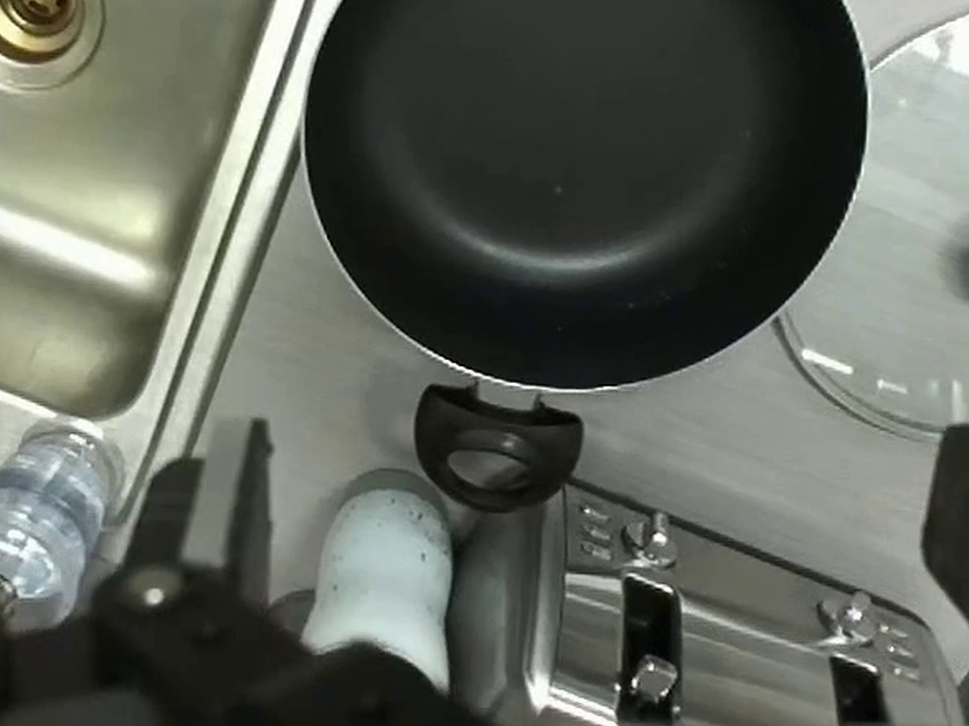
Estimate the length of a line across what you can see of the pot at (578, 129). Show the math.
True size: about 25.1 cm
Edge pixels: (302, 128), (844, 3)
Size in pixels = sqrt((844 - 302)^2 + (128 - 3)^2) = 556 px
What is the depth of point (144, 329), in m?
0.844
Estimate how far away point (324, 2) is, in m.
0.641
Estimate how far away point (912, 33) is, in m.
0.594
